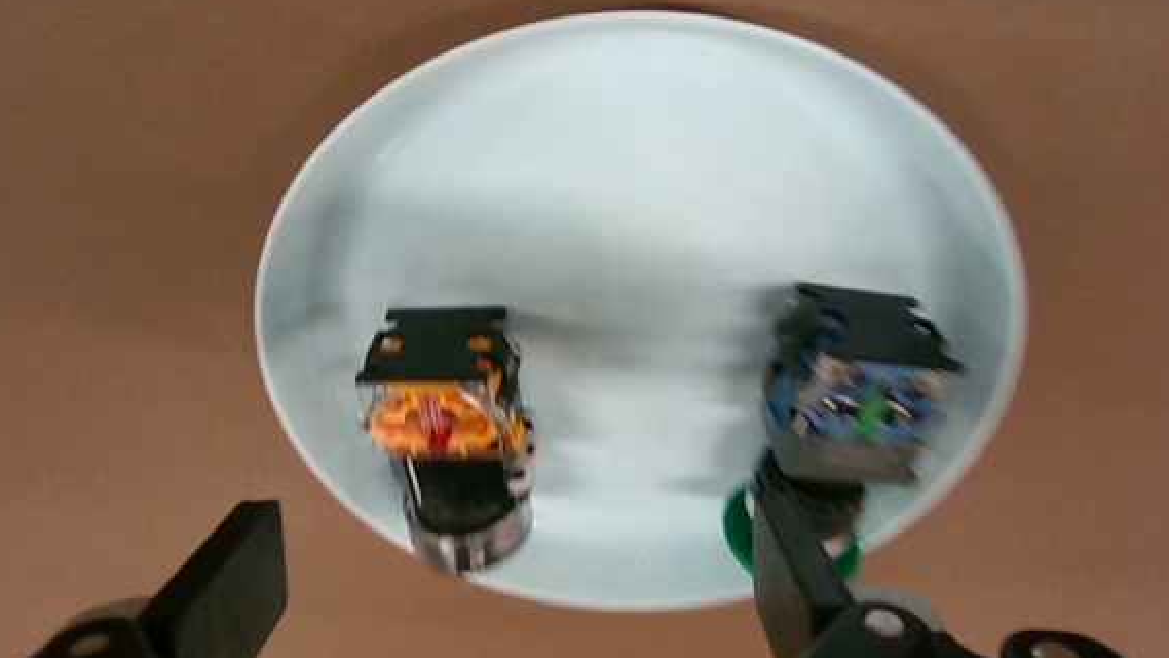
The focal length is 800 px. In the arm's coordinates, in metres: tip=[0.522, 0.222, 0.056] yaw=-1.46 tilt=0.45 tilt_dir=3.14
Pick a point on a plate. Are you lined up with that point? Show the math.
Plate: at (625, 177)
Where the gripper would land: (547, 336)
Offset right in the picture ≈ 0.019 m
Offset up in the picture ≈ 0.048 m
Picture right, in the arm's axes = (cos(yaw), sin(yaw)) = (cos(-1.46), sin(-1.46)) = (0.111, -0.994)
Picture up, in the arm's axes = (-sin(yaw), cos(yaw)) = (0.994, 0.111)
Move = offset right * picture right + offset up * picture up = 0.019 * (0.111, -0.994) + 0.048 * (0.994, 0.111) = (0.050, -0.014) m
Target = tip + move = (0.522, 0.222) + (0.050, -0.014) = (0.572, 0.208) m
Distance to move = sqrt(0.050^2 + (-0.014)^2) = 0.052 m
Lined up (within 0.02 m)? 0.052 >= 0.02, so no
